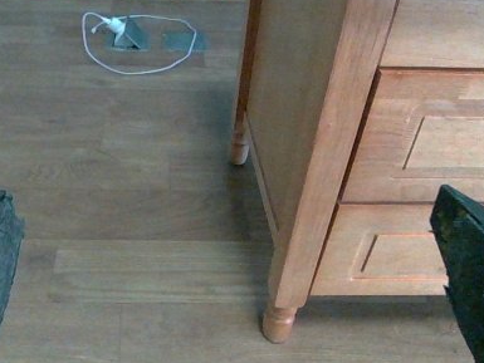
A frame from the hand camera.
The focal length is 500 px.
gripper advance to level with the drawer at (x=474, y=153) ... 0.294 m
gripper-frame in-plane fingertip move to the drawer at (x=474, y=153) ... right: 0.268 m, down: 0.189 m
